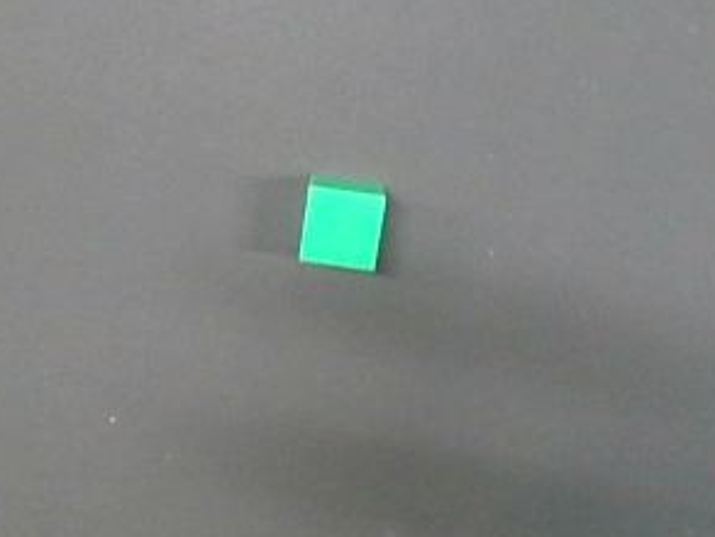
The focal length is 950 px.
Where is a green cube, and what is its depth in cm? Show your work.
Location: (345, 211)
Edges: (336, 267), (350, 180)
Size in pixels = sqrt((350 - 336)**2 + (267 - 180)**2) = 88 px
True size ~ 4.0 cm
Distance = focal length * true size / size in pixels = 950 * 4.0 / 88 = 43.2 cm
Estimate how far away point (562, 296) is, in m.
0.464
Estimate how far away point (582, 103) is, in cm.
43.9
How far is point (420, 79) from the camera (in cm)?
43.9
